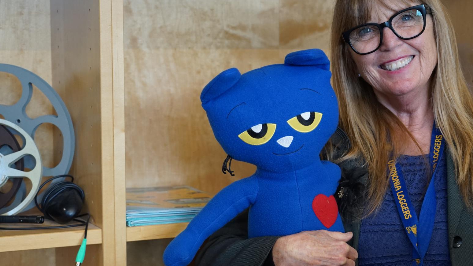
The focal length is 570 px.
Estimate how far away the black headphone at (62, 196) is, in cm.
110.6
